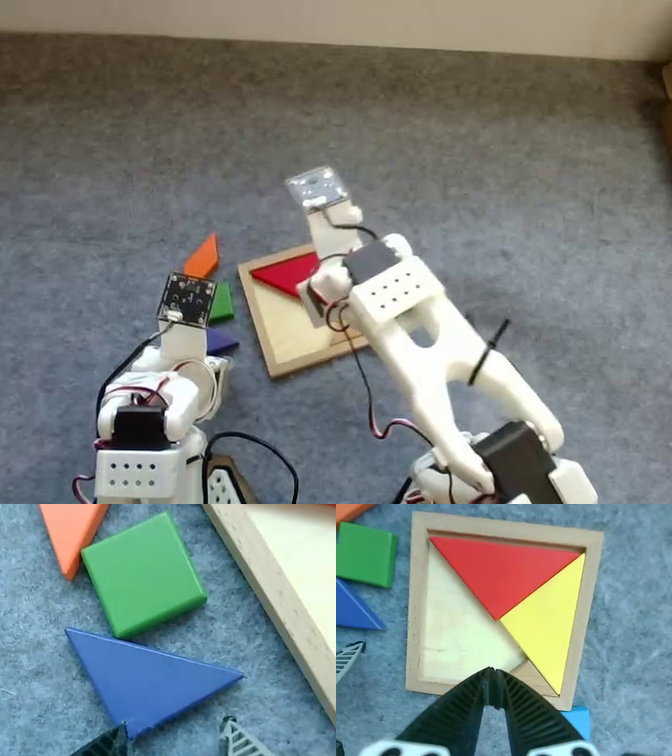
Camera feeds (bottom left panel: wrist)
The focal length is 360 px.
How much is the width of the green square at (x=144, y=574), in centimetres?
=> ~3.4 centimetres.
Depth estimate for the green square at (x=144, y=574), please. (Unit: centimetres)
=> ~12.7 centimetres.
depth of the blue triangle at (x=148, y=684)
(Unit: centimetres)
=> ~12.4 centimetres.
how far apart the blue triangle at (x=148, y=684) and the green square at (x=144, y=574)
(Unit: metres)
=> ~0.038 metres.
